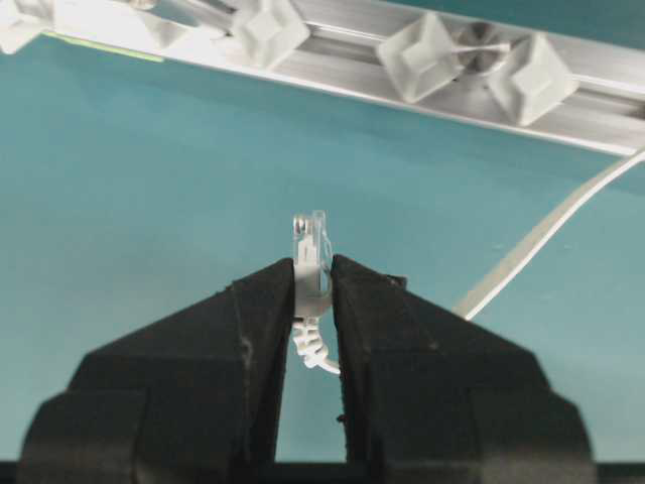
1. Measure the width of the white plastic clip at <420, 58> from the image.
2.1 centimeters
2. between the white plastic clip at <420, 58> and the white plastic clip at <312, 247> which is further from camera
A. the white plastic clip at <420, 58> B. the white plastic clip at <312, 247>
A
